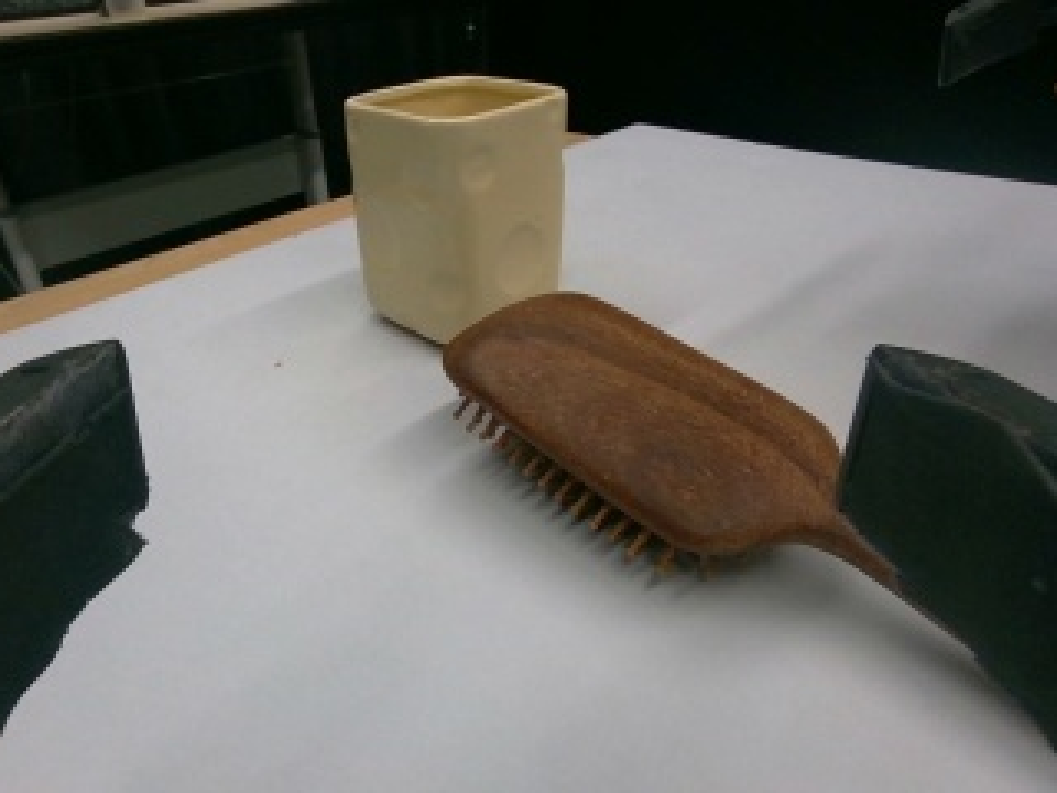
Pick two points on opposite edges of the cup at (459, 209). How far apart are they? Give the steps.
True size ≈ 9.7 cm
Endpoints: (358, 209), (563, 209)
Size in pixels = 563 − 358 = 205 px
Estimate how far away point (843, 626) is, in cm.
20.8
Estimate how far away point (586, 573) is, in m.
0.229
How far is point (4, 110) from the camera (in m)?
1.436
